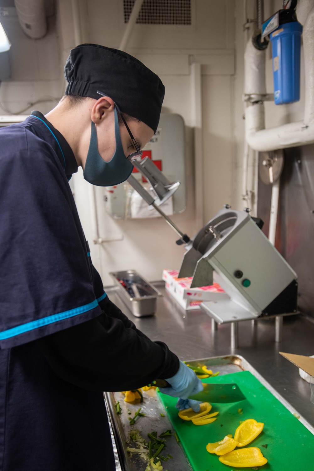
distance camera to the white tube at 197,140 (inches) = 95
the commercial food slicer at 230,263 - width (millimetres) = 307
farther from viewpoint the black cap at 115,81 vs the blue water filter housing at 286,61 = blue water filter housing
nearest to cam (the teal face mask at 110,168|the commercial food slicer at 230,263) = teal face mask
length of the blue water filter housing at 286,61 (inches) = 10
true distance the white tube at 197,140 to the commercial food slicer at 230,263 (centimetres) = 107
